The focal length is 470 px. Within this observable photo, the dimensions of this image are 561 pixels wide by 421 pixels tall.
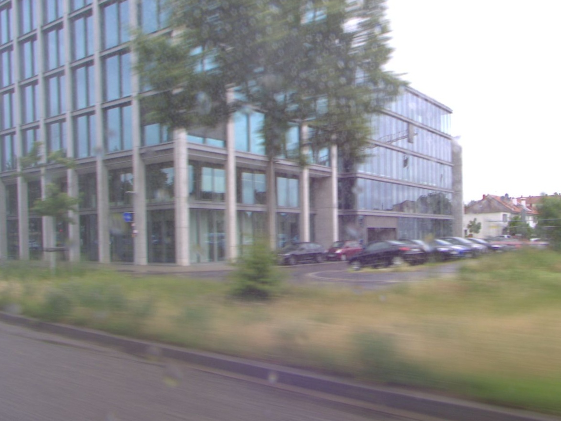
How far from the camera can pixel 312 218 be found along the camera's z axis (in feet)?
140

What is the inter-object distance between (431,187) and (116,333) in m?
53.2

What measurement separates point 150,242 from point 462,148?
46103 mm

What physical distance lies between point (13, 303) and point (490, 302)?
995 cm

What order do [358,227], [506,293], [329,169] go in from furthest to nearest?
1. [358,227]
2. [329,169]
3. [506,293]

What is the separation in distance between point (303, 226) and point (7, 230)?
86.8ft

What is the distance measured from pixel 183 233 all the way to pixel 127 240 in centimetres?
846

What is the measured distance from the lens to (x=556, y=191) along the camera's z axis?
29597 millimetres

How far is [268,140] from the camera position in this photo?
507 inches

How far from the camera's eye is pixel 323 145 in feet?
32.5

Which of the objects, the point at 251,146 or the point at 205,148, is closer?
the point at 205,148

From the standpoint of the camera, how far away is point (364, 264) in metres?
22.8

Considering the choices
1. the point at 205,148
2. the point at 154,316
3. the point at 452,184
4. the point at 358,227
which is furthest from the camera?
the point at 452,184

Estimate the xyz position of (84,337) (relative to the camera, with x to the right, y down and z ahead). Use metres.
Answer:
(-3.18, 2.00, 7.97)

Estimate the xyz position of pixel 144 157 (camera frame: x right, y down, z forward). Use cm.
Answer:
(-888, -328, 3259)

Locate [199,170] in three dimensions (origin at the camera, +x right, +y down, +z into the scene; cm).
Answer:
(-548, -262, 3330)

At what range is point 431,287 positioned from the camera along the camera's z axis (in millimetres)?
10762

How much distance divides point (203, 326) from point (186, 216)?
23.6 m

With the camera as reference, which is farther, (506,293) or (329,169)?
(329,169)

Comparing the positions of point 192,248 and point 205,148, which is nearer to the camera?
point 205,148

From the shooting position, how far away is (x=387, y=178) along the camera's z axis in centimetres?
4843

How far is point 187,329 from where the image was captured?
7039mm

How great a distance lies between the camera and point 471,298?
9826mm
